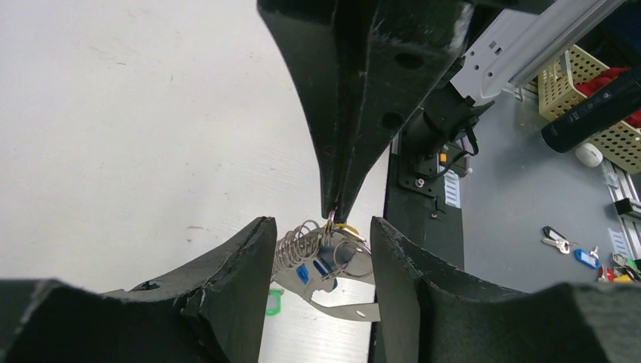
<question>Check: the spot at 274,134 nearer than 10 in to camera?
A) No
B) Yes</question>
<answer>A</answer>
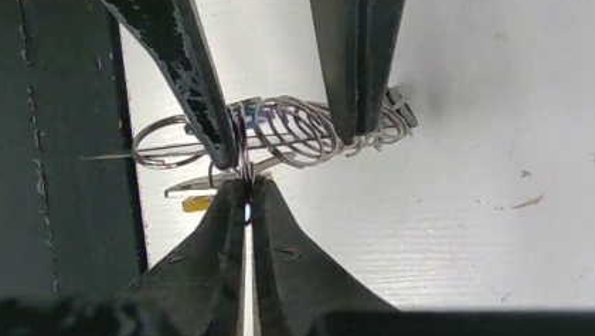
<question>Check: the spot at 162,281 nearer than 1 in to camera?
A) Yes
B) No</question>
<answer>B</answer>
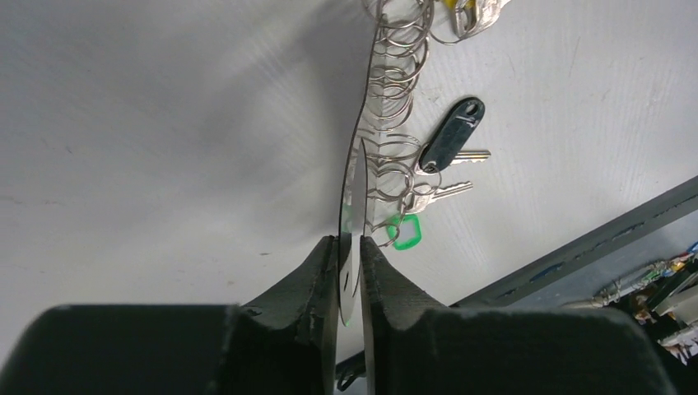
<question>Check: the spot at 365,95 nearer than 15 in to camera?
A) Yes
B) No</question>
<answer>A</answer>
